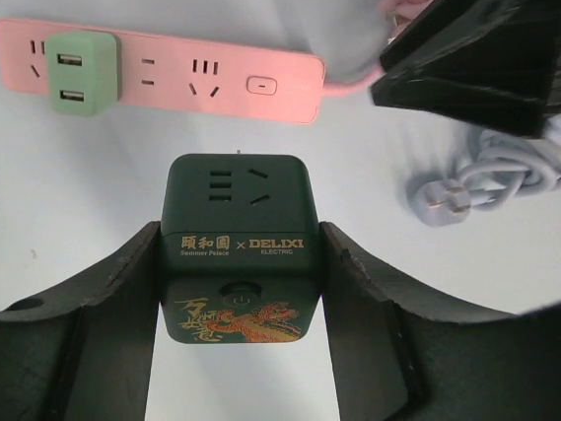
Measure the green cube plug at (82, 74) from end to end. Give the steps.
Real size: about 4.8 cm
Edges: (82, 31), (82, 115)
Size in pixels = 115 - 31 = 84 px
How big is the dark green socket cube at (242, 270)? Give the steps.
Real size: about 7.1 cm
Edges: (242, 155), (242, 342)
Size in pixels = 342 - 155 = 187 px
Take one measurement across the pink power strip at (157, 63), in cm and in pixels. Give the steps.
Real size: about 4.6 cm
Edges: (153, 107), (161, 35)
Size in pixels = sqrt((161 - 153)^2 + (107 - 35)^2) = 72 px
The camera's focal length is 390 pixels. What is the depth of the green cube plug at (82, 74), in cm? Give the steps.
Distance = focal length * real size / size in pixels = 390 * 4.8 / 84 = 22.3 cm
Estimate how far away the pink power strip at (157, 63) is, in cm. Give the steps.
Distance = focal length * real size / size in pixels = 390 * 4.6 / 72 = 24.9 cm
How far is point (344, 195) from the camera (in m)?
0.299
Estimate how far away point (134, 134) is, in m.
0.281
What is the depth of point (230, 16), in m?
0.254
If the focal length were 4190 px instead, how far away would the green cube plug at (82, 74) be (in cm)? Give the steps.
Distance = focal length * real size / size in pixels = 4190 * 4.8 / 84 = 239.4 cm
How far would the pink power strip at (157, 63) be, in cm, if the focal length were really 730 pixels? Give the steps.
Distance = focal length * real size / size in pixels = 730 * 4.6 / 72 = 46.6 cm
